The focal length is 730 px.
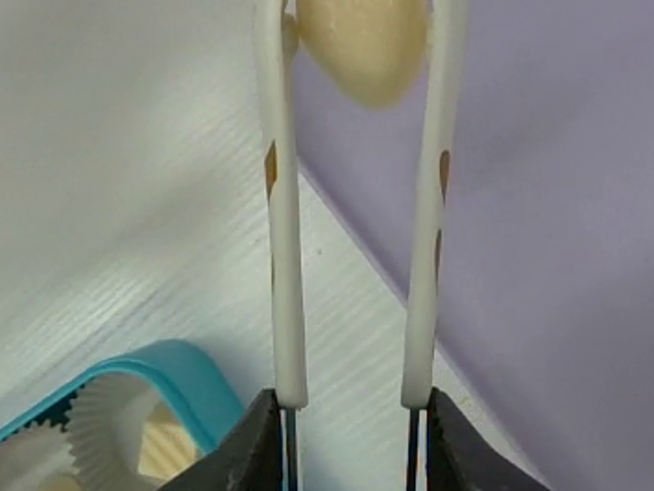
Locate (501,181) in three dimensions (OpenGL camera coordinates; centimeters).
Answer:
(7.0, 2.5, -29.0)

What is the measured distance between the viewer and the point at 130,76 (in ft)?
1.008

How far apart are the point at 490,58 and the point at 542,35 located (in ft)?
0.072

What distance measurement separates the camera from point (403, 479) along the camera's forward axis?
294mm

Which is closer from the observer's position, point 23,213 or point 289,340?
point 289,340

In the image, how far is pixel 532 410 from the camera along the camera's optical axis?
28.6 centimetres

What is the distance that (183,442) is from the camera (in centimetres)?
28.6

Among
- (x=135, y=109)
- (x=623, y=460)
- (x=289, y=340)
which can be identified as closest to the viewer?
(x=289, y=340)

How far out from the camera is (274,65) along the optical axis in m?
0.144

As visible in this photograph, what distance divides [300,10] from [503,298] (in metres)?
0.166

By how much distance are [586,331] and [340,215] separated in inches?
4.33

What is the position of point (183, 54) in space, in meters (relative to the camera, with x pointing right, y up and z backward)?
(-0.058, 0.077, -0.305)

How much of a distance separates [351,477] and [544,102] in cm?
17.2

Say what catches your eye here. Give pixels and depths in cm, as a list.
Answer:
- cream-white chocolate [363,28]: 15.5 cm
- lavender tray [645,141]: 28.5 cm

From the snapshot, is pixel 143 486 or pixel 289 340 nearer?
pixel 289 340

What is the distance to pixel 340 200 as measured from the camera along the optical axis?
296 millimetres

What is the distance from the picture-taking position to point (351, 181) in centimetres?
29.5

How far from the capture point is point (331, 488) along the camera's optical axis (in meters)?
0.296
